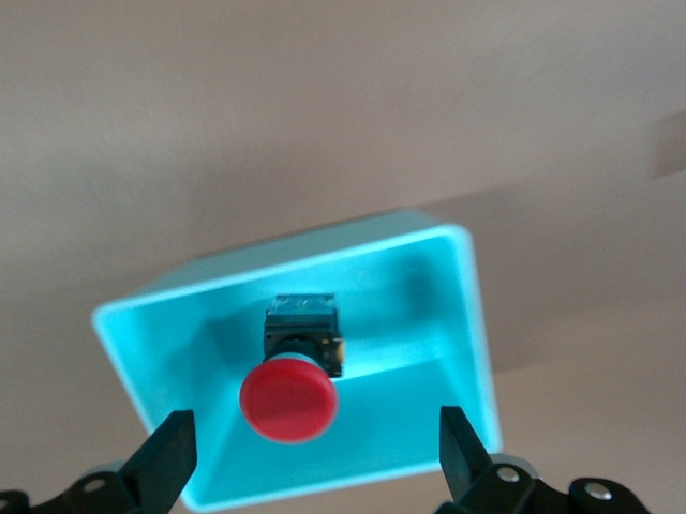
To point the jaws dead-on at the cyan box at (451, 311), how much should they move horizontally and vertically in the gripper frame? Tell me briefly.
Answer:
Shift 0.058 m right and 0.037 m up.
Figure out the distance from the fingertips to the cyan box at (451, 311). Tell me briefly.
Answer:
That's about 0.075 m.
